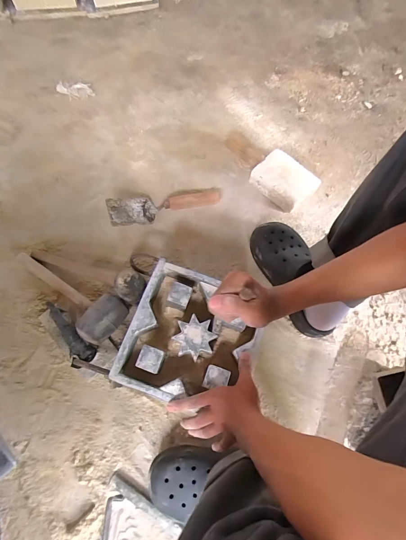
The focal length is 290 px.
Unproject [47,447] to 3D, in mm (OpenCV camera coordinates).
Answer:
(-300, 341, 559)

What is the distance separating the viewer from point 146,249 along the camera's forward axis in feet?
2.298

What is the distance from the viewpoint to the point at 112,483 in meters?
0.539

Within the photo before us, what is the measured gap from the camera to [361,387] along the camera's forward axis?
0.507 metres

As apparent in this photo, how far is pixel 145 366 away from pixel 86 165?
56.8cm

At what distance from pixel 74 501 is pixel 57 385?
0.208 m

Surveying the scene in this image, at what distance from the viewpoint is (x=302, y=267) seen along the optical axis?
22.62 inches

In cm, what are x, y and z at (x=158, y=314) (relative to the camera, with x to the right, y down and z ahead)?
(-8.8, 8.8, 57.5)

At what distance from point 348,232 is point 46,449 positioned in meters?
0.690

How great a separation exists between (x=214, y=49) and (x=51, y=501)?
1.249m

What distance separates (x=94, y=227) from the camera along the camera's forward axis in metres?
0.710

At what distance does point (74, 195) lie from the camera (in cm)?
74.3

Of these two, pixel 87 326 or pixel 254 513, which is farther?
pixel 87 326

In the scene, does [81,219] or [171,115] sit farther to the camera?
[171,115]

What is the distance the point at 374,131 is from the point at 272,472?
997mm

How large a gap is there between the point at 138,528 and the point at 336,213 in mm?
798

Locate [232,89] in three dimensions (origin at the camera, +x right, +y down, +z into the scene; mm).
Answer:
(89, -549, 883)

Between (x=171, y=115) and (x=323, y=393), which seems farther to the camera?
(x=171, y=115)

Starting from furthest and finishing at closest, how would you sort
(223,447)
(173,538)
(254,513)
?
(173,538), (223,447), (254,513)

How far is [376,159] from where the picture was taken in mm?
842

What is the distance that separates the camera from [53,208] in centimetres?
72.8

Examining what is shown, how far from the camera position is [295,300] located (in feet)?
1.287

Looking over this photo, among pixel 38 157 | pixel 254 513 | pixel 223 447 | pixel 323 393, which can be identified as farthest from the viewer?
pixel 38 157
